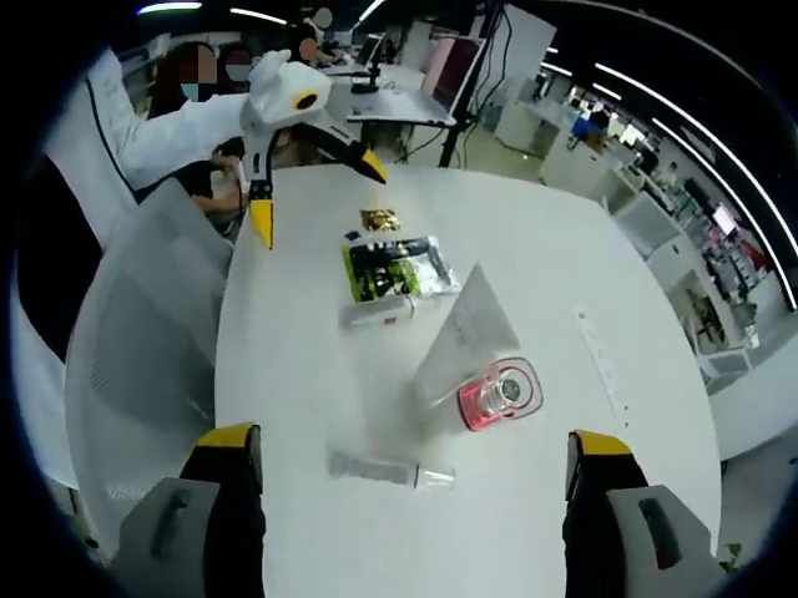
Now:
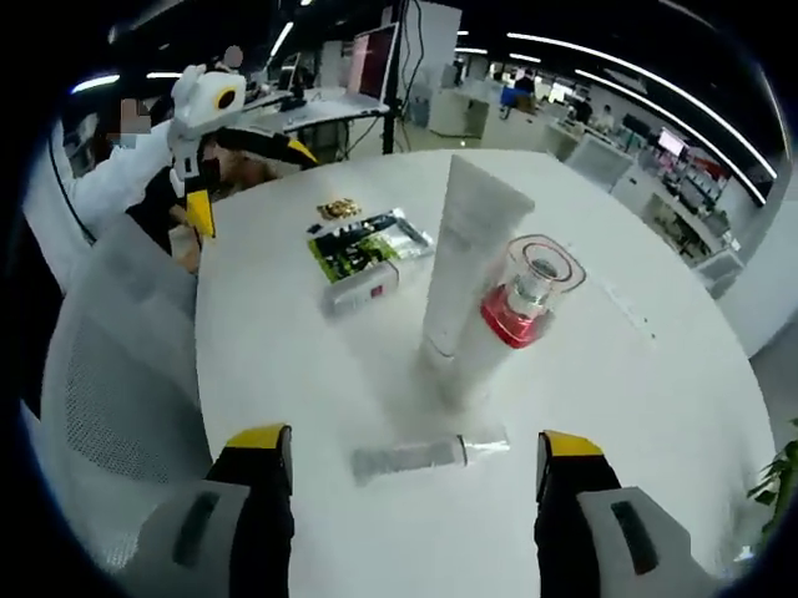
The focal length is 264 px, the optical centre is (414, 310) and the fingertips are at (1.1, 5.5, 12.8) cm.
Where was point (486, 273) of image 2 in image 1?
[471, 368]
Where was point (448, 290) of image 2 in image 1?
[441, 363]
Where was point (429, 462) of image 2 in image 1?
[387, 478]
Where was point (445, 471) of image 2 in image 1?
[397, 488]
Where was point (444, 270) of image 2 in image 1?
[443, 348]
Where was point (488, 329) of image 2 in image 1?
[456, 410]
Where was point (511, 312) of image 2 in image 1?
[476, 407]
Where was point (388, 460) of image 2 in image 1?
[357, 466]
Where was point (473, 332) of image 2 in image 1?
[448, 402]
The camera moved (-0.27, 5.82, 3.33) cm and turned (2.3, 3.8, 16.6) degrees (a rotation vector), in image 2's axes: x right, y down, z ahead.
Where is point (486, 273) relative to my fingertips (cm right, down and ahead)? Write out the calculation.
Same point in image 1: (471, 368)
Lens distortion: small
Without the rotation = (471, 368) rotated by (-2.3, -3.8, -16.6) degrees = (469, 362)
Parallax in y = 362 - 273 = 89 px
Pixels from centre = 362 - 310 = 52 px
Depth = (focal length * move down - pixels from centre * move ahead) / parallax = (264 * 5.82 - 52 * 3.33) / 89 = (1536.48 - 173.16) / 89 = 1363.32 / 89 = 15.3 cm
Right of the camera ~ 4.3 cm
Down from the camera ~ -2.3 cm
From the fingertips = (right, down, depth) - fingertips = (4.3, -2.3, 15.3) - (1.1, 5.5, 12.8) = (3.2, -7.8, 2.5) cm
Between the fingers? no
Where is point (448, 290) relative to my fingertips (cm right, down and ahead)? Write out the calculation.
Same point in image 1: (441, 363)
Lens distortion: small
Without the rotation = (441, 363) rotated by (-2.3, -3.8, -16.6) degrees = (439, 366)
Parallax in y = 366 - 290 = 76 px
Pixels from centre = 366 - 310 = 56 px
Depth = (focal length * move down - pixels from centre * move ahead) / parallax = (264 * 5.82 - 56 * 3.33) / 76 = (1536.48 - 186.48) / 76 = 1350 / 76 = 17.8 cm
Right of the camera = (x - centre x) * depth / focal length = (448 - 414) * 17.8 / 264 = 2.3 cm
Down from the camera = (y - centre y) * depth / focal length = (290 - 310) * 17.8 / 264 = -1.3 cm
From the fingertips = (right, down, depth) - fingertips = (2.3, -1.3, 17.8) - (1.1, 5.5, 12.8) = (1.2, -6.8, 5.0) cm
Between the fingers? no
